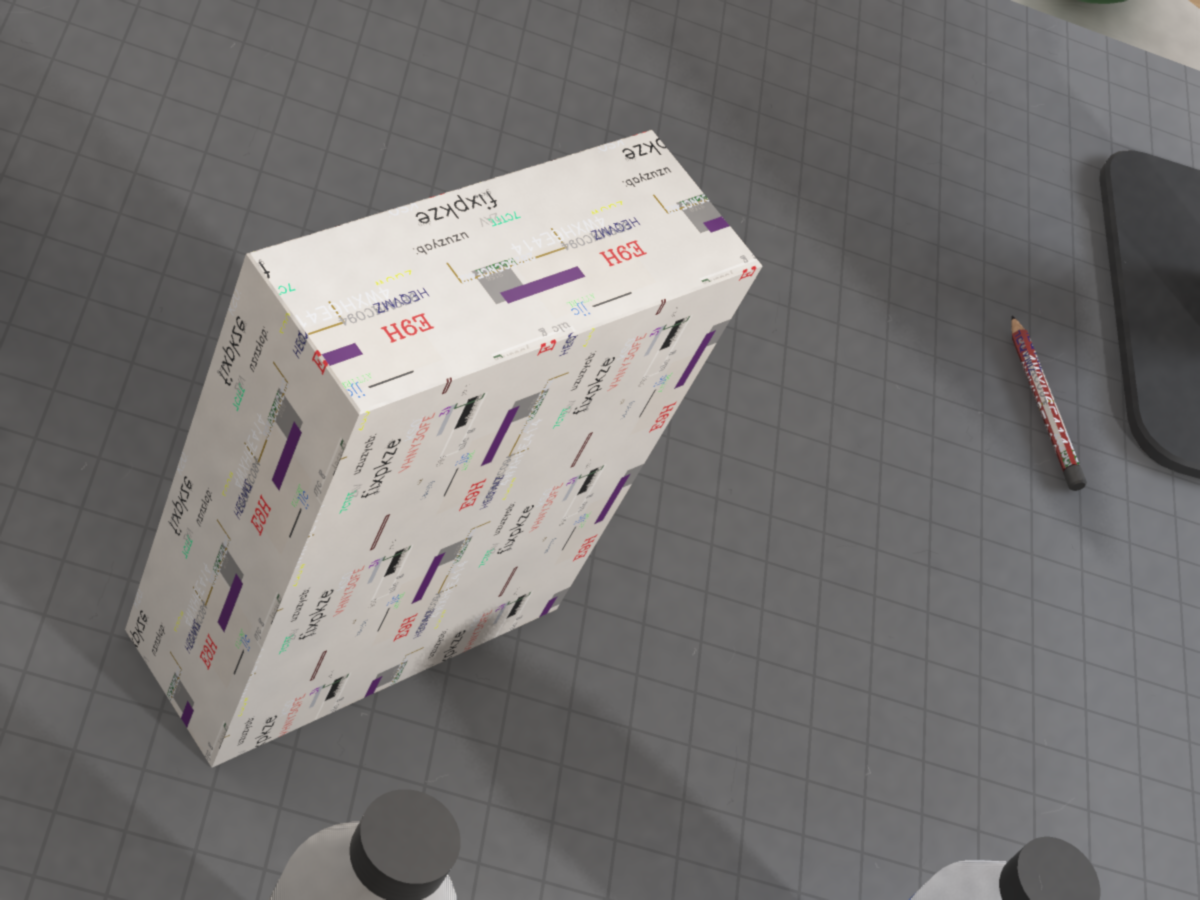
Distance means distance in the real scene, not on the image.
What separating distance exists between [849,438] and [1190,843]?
233 mm

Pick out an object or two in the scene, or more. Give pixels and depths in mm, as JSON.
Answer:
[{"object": "pencil", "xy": [1047, 407], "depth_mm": 1053}]

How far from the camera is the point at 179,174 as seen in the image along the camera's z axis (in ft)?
3.166

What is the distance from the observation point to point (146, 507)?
2.812ft

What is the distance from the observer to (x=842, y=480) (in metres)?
0.990

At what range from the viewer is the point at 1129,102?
1.236m

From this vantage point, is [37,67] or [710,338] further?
[37,67]

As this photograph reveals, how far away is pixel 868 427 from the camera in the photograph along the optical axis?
101.6 centimetres

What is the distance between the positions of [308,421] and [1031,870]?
0.274 metres

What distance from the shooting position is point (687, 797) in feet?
2.828

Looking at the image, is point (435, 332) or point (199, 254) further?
point (199, 254)

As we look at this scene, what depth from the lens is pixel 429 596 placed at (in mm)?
792

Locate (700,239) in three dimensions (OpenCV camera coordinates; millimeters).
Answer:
(33, -70, 726)

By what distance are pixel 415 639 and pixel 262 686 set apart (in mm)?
75

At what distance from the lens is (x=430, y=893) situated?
63.6 centimetres

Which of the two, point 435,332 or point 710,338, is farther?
point 710,338

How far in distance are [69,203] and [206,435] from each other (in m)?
0.259

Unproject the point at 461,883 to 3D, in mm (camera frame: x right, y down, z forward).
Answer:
(-51, 160, 807)
